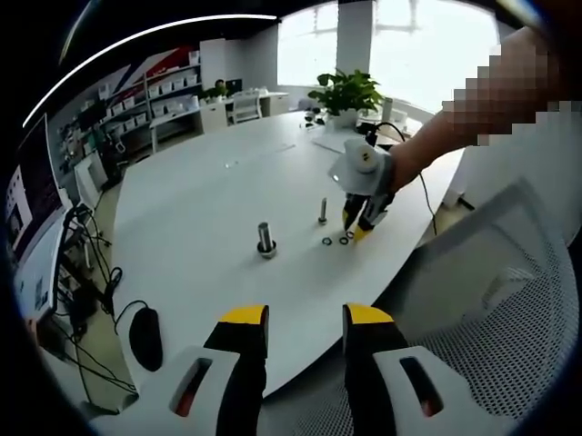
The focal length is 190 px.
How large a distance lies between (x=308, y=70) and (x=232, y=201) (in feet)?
12.895

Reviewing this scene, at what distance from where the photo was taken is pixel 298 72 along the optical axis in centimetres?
321.6

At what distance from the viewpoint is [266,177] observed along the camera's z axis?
54.5 cm

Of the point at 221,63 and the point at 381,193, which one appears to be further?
the point at 221,63

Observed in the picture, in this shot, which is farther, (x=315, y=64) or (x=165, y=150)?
(x=315, y=64)

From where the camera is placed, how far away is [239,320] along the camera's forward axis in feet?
0.272

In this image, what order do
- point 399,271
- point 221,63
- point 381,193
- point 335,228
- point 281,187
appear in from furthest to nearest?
point 221,63
point 281,187
point 335,228
point 399,271
point 381,193

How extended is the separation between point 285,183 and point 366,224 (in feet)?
0.914

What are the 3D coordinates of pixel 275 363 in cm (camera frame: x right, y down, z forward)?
(-3.6, 19.4, 20.1)

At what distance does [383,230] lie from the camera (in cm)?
39.2

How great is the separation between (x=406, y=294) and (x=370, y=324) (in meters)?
0.256

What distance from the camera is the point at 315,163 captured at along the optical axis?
0.618 meters

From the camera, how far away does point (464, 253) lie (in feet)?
0.738

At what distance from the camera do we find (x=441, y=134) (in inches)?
8.17

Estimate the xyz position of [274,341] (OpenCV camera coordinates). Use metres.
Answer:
(-0.039, 0.171, 0.226)

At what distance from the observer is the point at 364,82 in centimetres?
80.6

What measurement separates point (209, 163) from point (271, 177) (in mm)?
286

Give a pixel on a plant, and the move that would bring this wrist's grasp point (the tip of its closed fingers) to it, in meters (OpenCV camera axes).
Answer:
(348,90), offset (0.251, -0.734, 0.708)

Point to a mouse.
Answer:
[148, 333]
